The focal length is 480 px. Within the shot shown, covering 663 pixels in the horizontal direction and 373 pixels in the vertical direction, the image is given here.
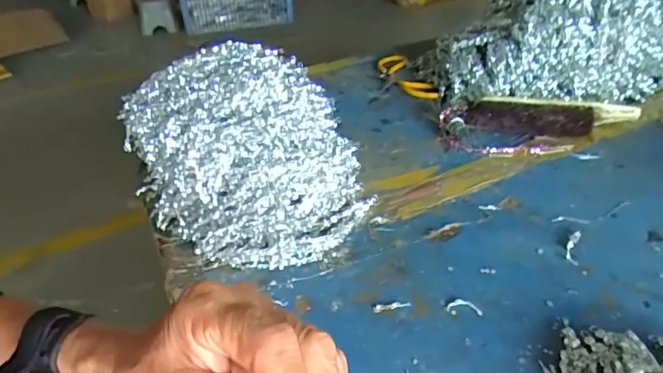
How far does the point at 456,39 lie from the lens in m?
0.80

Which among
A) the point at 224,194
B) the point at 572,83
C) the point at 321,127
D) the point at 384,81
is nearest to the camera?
the point at 224,194

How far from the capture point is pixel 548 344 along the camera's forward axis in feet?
1.32

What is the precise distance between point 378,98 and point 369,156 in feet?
0.62

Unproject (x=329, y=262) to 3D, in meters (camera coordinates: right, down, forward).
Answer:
(-0.002, 0.080, 0.501)

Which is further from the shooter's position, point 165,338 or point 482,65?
point 482,65

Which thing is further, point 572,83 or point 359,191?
point 572,83

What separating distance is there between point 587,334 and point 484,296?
88 millimetres

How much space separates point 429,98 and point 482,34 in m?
0.13

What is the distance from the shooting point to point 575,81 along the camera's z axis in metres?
0.73

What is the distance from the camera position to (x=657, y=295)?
1.444 ft

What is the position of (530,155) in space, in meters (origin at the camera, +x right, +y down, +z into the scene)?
(0.276, -0.043, 0.659)

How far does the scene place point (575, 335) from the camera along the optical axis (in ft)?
1.31

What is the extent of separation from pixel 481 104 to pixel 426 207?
23.8 cm

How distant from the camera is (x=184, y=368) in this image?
19.5 cm

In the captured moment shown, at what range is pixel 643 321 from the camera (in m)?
0.42

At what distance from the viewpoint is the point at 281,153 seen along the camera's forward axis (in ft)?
1.63

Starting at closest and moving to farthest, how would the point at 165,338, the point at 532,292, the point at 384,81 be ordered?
1. the point at 165,338
2. the point at 532,292
3. the point at 384,81

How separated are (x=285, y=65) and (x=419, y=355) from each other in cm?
33.8

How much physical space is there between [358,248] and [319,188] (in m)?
0.08

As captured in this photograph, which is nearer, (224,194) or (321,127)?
(224,194)

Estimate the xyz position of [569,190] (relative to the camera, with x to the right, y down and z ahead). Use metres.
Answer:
(0.290, 0.005, 0.582)

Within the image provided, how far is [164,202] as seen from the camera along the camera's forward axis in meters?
0.50
